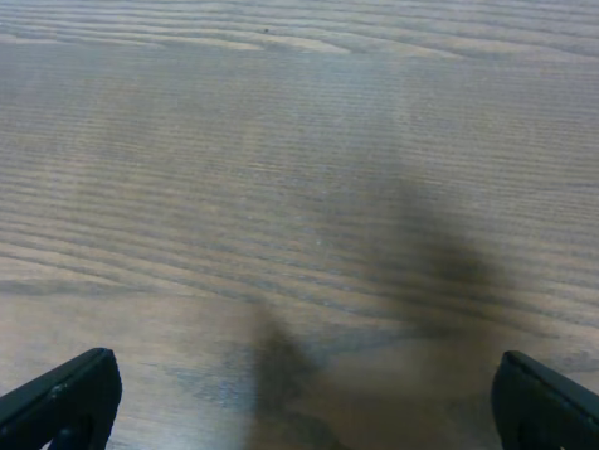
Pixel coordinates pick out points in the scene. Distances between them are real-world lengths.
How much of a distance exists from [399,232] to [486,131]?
85 mm

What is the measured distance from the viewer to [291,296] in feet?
0.63

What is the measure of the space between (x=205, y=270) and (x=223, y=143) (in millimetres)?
82

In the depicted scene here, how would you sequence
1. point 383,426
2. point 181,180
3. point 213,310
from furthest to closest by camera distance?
point 181,180 → point 213,310 → point 383,426

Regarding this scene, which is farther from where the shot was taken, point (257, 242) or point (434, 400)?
point (257, 242)

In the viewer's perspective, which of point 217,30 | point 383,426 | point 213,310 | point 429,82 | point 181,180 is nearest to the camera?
point 383,426

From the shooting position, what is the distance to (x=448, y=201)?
8.30 inches

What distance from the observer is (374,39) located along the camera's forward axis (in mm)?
278

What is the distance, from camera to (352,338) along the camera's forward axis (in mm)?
181

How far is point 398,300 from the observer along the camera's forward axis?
0.19 m

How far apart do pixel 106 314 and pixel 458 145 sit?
0.20 meters

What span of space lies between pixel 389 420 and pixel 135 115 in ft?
0.74

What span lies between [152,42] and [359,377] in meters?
0.27

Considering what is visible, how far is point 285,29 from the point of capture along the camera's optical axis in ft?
0.96

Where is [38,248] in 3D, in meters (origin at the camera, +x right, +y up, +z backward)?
(-0.140, -0.013, -0.218)

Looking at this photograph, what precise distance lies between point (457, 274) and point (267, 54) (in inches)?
7.50

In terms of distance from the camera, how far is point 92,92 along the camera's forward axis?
0.28 m

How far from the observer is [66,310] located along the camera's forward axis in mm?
199

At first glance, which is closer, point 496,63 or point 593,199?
point 593,199

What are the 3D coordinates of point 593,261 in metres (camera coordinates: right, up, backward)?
(0.137, -0.017, -0.188)

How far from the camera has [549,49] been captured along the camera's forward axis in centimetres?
26.0

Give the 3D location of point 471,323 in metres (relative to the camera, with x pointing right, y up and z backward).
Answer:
(0.076, -0.043, -0.179)

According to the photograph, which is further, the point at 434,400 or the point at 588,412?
the point at 434,400
